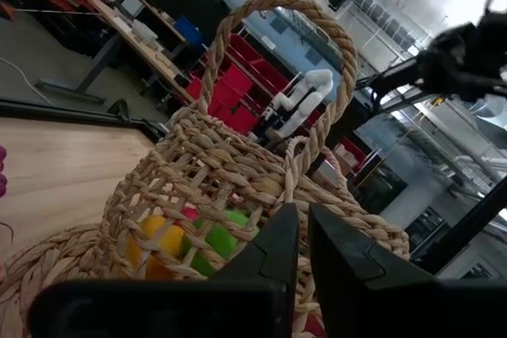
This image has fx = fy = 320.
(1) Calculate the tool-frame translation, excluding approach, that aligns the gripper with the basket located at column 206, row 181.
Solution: Left: 5.6 cm, down: 2.4 cm.
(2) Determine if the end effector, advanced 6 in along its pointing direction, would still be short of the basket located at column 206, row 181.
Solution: No.
